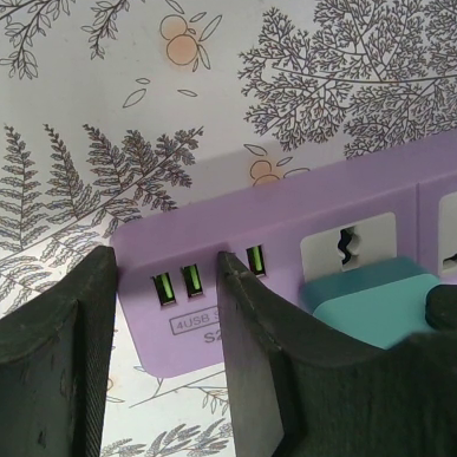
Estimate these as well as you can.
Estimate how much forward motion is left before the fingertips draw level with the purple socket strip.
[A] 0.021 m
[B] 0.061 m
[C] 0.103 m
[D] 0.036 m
[A]
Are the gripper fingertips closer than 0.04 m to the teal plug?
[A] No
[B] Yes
[A]
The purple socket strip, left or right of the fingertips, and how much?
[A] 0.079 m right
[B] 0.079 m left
[A]
